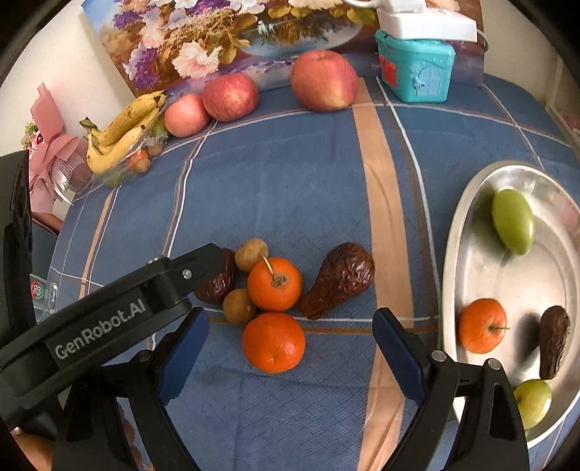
Depth-wise, which is further back, the surface at (224, 96) or the surface at (262, 349)? -> surface at (224, 96)
please estimate depth for the surface at (396, 247)
Give it in centimetres. Round it. Digits only. -> 14
How far away from the viewer does the surface at (434, 311) sit? Give it in centimetres. Round it. Digits only. -> 12
